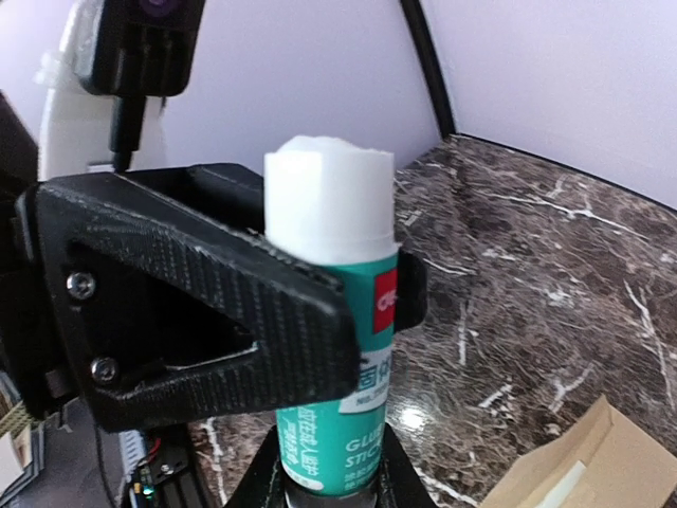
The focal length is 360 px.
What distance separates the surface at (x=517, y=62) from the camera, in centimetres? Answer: 49.5 centimetres
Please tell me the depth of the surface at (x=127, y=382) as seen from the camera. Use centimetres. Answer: 7.5 centimetres
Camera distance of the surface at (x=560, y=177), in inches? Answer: 19.6 inches
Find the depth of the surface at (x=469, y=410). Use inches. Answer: 12.7 inches
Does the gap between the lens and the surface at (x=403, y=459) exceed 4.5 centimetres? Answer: Yes
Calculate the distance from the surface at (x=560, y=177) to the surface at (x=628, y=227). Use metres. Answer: 0.152 metres
